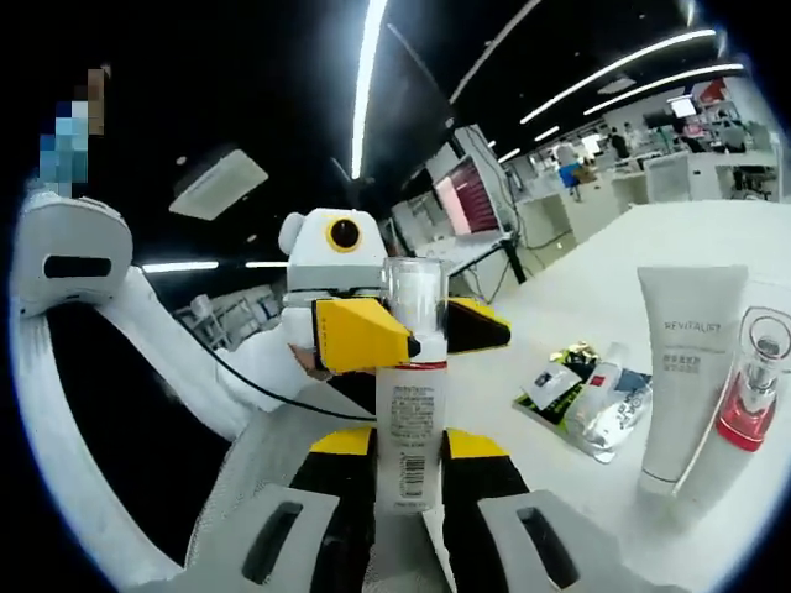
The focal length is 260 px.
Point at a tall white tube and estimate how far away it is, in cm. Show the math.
Pixel: (410, 389)
Edge pixels: (376, 386), (445, 386)
Apparent span = 445 - 376 = 69 px
Actual span: about 2.6 cm
Depth = focal length * actual span / apparent span = 260 * 2.6 / 69 = 9.8 cm
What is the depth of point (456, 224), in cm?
90.1
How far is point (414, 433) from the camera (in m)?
0.097
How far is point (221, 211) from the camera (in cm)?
235.0
